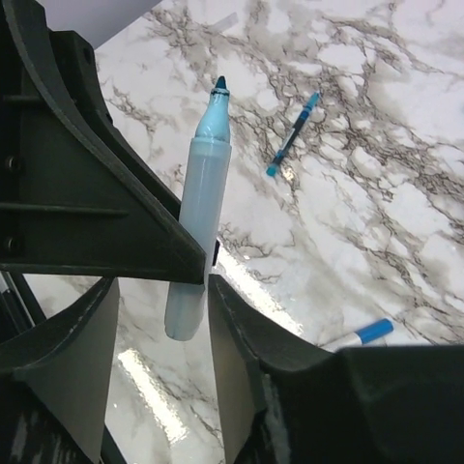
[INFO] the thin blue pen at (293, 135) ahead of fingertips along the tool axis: 270 millimetres.
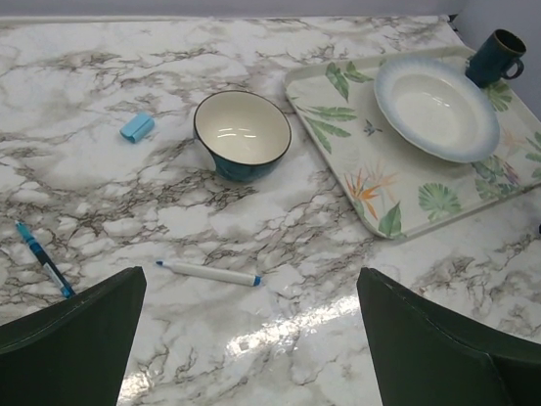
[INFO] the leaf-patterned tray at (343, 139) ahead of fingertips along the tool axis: 374 millimetres.
